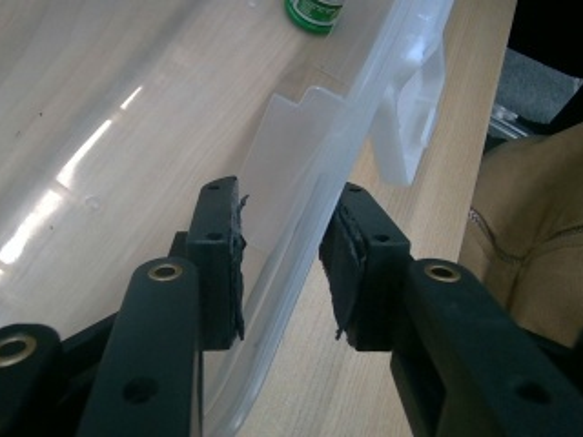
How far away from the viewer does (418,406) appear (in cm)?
7.0

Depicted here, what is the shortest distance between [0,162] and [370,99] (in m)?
0.160

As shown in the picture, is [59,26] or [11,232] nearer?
[11,232]

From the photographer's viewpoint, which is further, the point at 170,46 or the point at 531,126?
the point at 531,126

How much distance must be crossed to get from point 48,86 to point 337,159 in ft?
0.553

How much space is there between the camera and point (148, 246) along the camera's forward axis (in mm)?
168

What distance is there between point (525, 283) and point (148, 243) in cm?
19.8

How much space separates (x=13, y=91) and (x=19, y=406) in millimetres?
185

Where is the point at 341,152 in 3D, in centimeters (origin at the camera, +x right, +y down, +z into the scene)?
(1.1, -1.4, 8.8)

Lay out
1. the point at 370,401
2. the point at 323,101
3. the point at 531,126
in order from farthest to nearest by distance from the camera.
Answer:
1. the point at 531,126
2. the point at 370,401
3. the point at 323,101

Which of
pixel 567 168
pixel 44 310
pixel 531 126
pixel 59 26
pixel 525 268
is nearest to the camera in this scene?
pixel 44 310

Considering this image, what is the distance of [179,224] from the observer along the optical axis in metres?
0.176

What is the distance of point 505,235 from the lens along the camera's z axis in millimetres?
266

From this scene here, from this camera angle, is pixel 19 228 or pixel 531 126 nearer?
pixel 19 228

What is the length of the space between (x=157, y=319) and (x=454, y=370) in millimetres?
44

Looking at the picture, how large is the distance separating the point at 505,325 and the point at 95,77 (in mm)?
204

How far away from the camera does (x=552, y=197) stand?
277 millimetres

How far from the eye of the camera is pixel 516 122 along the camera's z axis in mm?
1277

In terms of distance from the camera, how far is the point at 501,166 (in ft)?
0.957

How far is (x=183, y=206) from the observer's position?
7.08 inches

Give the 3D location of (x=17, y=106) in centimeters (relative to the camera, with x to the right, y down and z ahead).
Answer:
(-12.9, -5.3, 17.3)

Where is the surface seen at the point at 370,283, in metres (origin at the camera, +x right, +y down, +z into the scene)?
(0.015, 0.013, 0.080)

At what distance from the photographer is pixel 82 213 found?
16.4 centimetres
